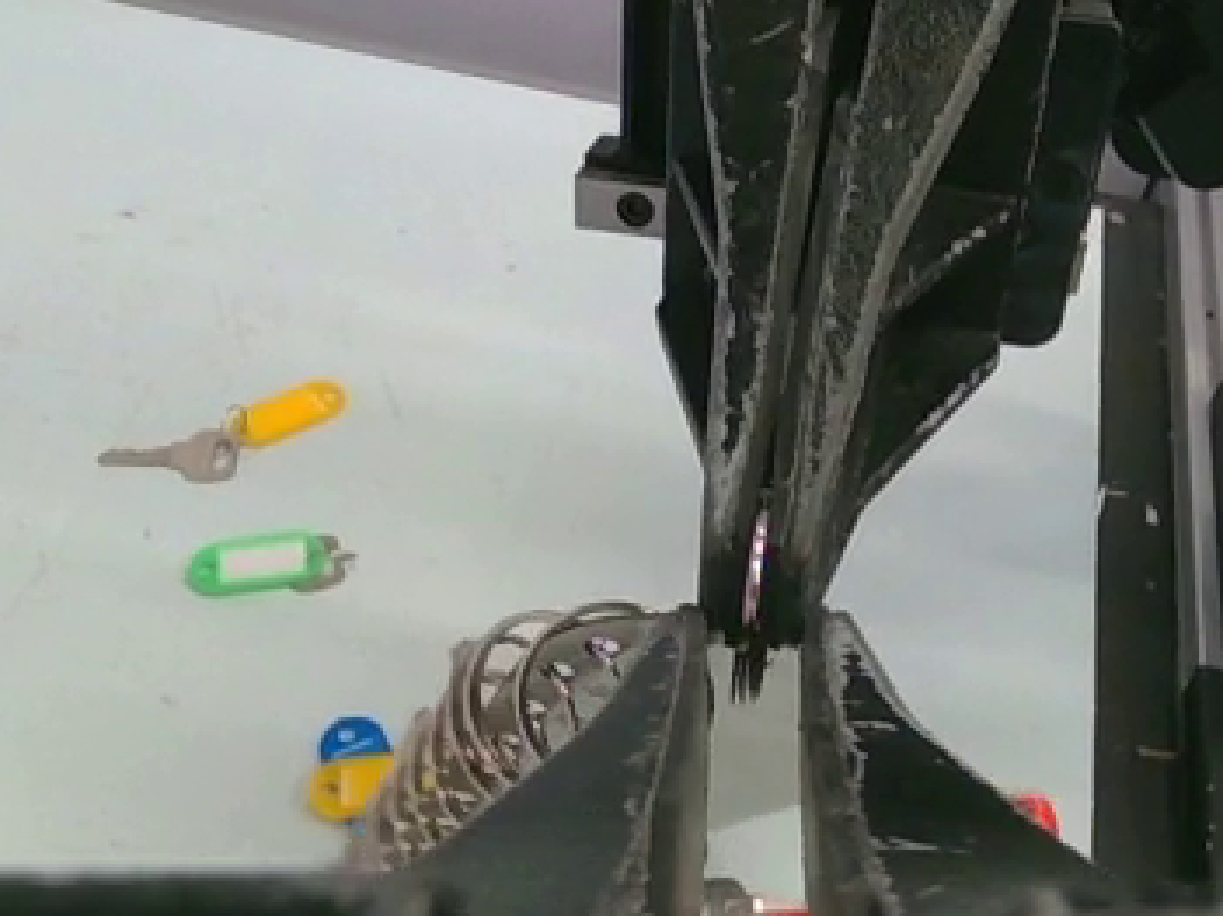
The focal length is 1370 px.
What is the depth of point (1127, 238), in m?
0.743
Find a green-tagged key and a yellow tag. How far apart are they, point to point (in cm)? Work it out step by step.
Green-tagged key: at (304, 562), depth ≈ 50.8 cm
Yellow tag: at (294, 412), depth ≈ 55.7 cm
Offset in the image plane ≈ 6.2 cm
Depth offset = 55.7 − 50.8 = 4.9 cm
Total distance = √(offset in the image plane² + depth offset²) = √(6.2² + 4.9²) = 7.9 cm
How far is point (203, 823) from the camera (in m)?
0.437
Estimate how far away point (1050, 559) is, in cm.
56.9
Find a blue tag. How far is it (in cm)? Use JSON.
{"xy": [350, 736], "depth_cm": 46.2}
